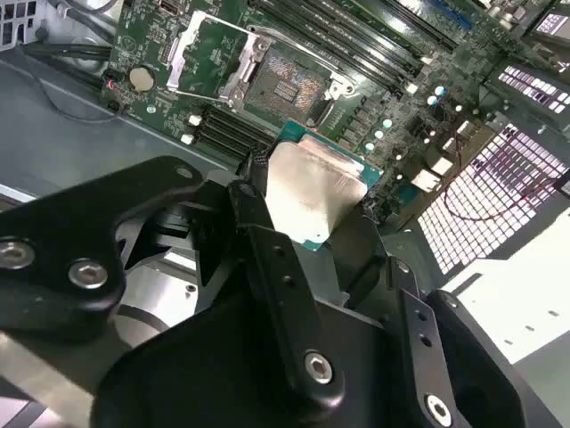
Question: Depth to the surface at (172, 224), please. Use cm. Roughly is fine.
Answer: 10 cm

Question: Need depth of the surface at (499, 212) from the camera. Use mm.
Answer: 251 mm

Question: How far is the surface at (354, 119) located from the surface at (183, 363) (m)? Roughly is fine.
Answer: 0.29 m

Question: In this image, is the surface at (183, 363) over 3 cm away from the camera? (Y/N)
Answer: Y

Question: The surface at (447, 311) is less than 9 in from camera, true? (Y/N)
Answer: Y

